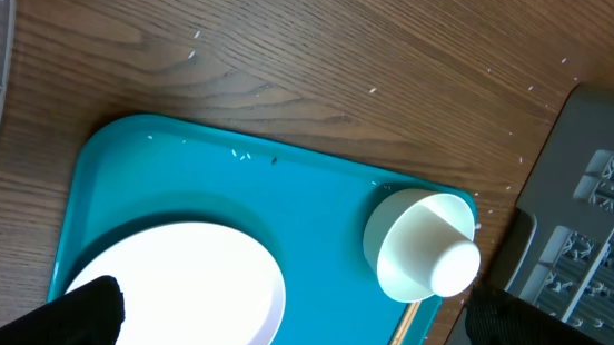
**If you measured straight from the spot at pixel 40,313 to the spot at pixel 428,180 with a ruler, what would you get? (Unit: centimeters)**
37.5

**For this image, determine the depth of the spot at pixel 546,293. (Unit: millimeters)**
426

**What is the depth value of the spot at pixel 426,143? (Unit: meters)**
0.376

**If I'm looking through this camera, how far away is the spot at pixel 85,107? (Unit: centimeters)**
24.2

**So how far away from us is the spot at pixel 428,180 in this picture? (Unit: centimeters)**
39.5

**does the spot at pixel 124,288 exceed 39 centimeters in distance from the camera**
No.

